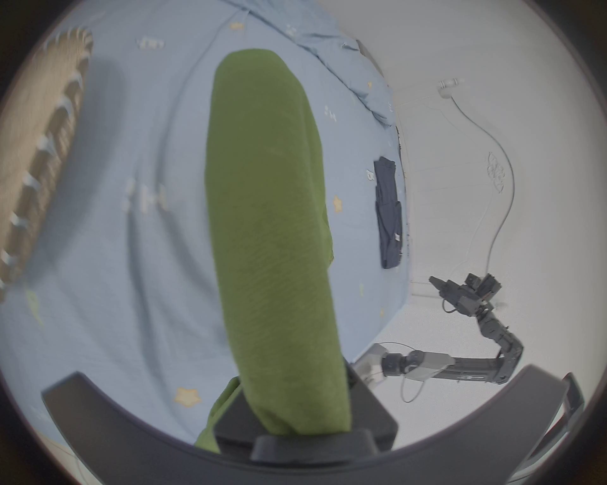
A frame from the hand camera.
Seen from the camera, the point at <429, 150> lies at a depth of 74.8 cm.
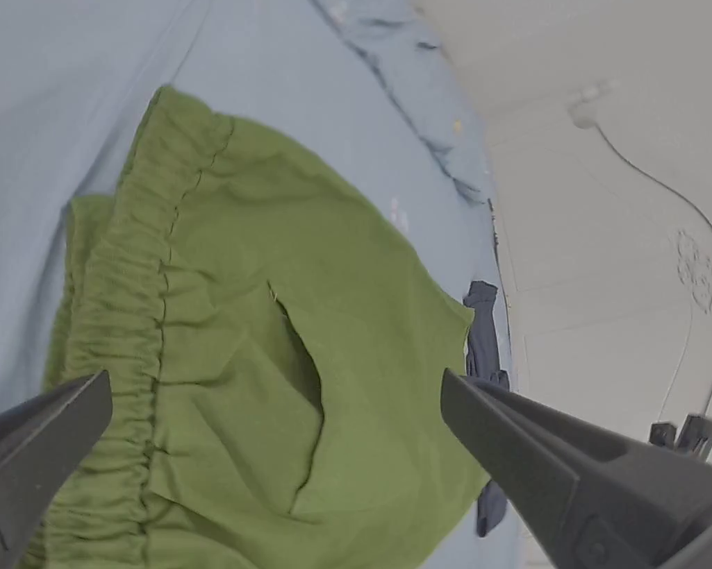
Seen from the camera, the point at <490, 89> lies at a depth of 140.5 cm.
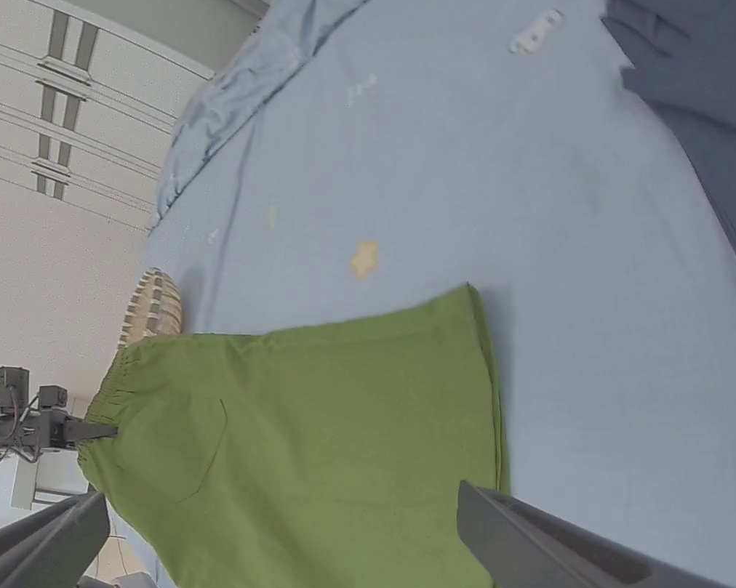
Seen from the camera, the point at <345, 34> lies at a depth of 53.2 cm.
